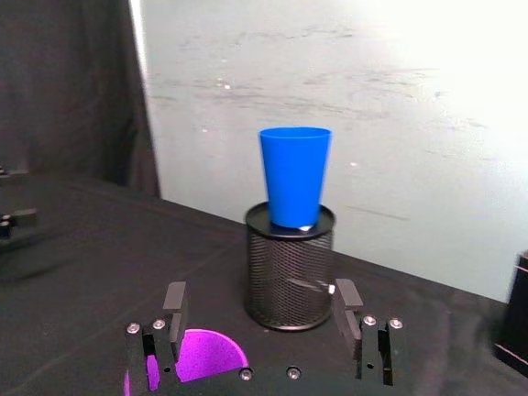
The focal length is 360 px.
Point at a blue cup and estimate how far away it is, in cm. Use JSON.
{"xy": [294, 152], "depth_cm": 29.1}
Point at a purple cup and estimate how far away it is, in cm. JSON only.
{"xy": [209, 354], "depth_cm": 21.6}
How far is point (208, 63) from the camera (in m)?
0.882
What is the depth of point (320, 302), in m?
0.332
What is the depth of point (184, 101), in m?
0.976
